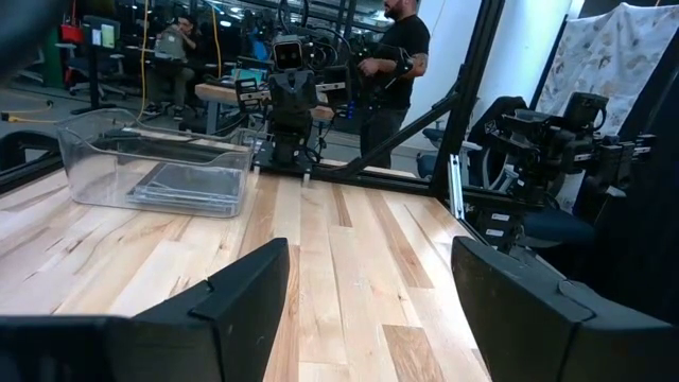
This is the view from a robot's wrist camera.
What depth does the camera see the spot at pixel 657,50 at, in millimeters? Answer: approx. 2007 mm
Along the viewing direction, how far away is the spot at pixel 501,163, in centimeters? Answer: approx. 235.2 cm
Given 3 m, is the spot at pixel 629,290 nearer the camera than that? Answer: yes
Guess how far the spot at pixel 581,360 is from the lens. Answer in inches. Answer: approx. 2.2 in
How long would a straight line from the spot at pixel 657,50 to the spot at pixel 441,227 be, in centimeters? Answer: approx. 233.3 cm
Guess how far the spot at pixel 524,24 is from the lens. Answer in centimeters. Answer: approx. 302.8 cm
